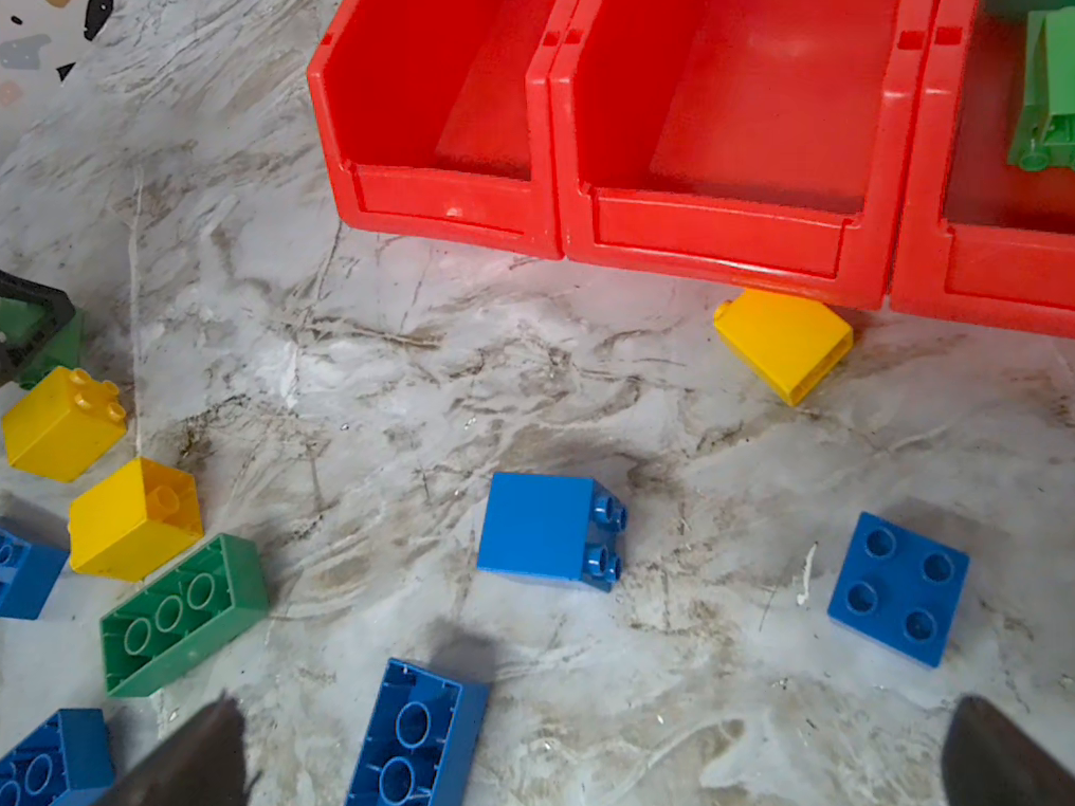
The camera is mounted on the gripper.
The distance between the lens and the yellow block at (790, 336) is 25 cm.
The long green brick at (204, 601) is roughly 4 cm across.
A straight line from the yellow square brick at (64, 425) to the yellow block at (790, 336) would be 34 cm long.
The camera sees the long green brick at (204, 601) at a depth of 29 cm.
